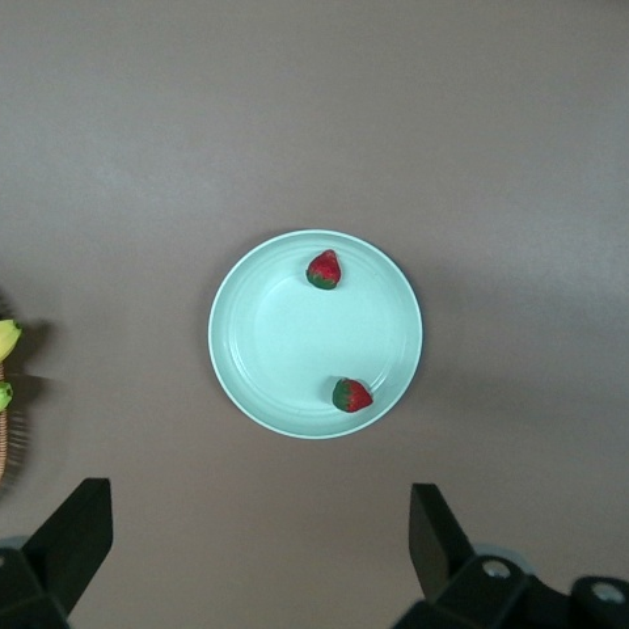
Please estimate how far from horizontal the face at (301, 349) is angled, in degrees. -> 1
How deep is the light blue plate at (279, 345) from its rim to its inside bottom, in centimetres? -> 2.0
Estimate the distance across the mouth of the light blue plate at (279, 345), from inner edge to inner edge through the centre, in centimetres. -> 18.9
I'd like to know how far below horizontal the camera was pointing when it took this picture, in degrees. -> 81
